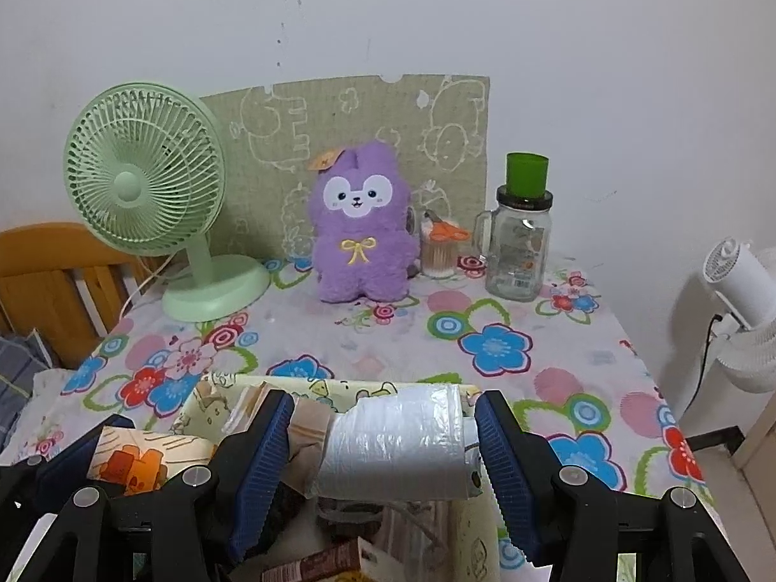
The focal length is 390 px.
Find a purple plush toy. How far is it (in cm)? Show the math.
Pixel: (359, 225)
Edge pixels: (312, 227), (407, 219)
Apparent size = √((407 - 312)² + (227 - 219)²) = 95 px
Real size ≈ 12.7 cm
Depth = focal length · real size / apparent size = 390 · 12.7 / 95 = 52.1 cm
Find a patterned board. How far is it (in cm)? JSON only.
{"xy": [362, 117], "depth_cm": 53.1}
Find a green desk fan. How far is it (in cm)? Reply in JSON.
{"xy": [152, 181], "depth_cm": 35.6}
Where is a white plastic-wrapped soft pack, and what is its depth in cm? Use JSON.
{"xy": [394, 450], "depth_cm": 11.3}
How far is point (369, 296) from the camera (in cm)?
51.4
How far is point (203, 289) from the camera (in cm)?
52.8
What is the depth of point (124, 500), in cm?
6.8
